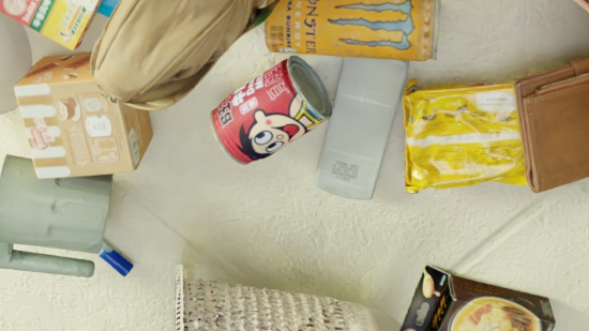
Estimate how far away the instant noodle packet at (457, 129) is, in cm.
87.4
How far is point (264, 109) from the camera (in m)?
0.847
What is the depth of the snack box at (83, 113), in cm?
89.9
